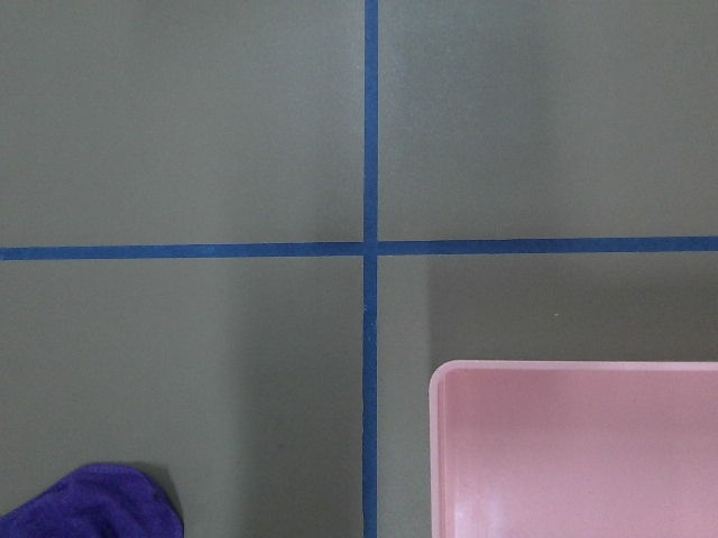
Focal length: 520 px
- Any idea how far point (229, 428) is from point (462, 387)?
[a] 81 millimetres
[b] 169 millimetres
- [b]
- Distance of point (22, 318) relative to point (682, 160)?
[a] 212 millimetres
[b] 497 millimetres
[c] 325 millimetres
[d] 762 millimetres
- [b]
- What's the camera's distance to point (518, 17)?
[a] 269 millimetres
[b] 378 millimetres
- [b]
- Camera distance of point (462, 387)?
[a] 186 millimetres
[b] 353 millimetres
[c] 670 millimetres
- [b]
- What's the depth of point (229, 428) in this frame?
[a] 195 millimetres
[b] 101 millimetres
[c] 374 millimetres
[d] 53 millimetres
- [c]
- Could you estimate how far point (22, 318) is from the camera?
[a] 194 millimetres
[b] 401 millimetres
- [b]
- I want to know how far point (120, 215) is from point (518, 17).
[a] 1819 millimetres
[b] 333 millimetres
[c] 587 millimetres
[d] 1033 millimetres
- [b]
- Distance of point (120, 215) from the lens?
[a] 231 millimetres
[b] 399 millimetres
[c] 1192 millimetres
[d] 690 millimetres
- [b]
